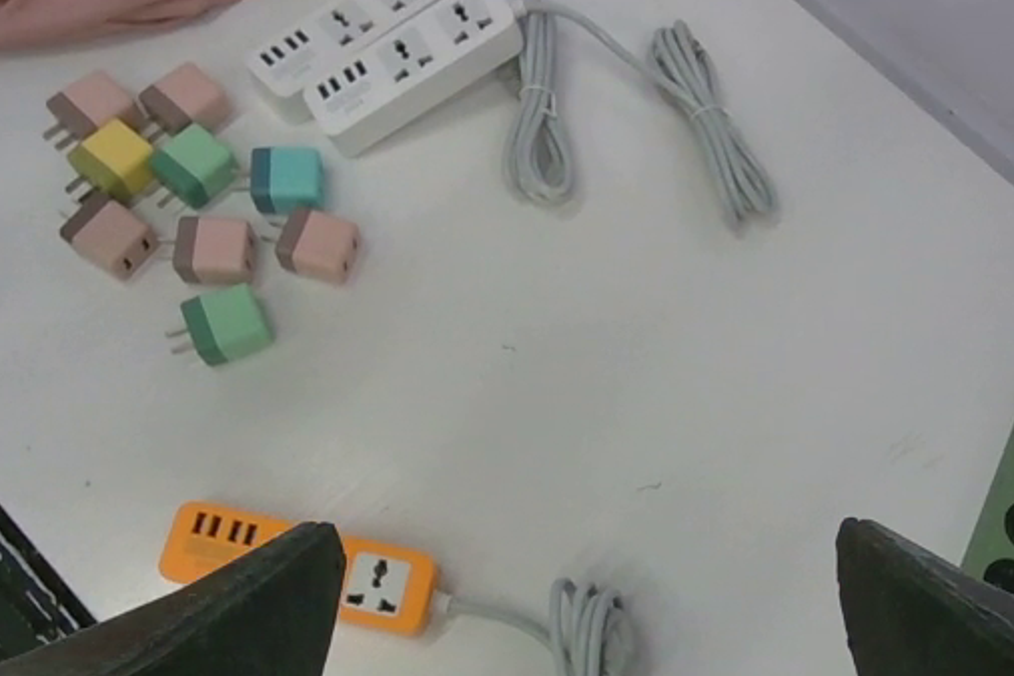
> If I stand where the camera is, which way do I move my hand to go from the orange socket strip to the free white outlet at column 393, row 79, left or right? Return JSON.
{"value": "right"}
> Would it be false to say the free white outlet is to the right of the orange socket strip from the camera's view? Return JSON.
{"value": "no"}
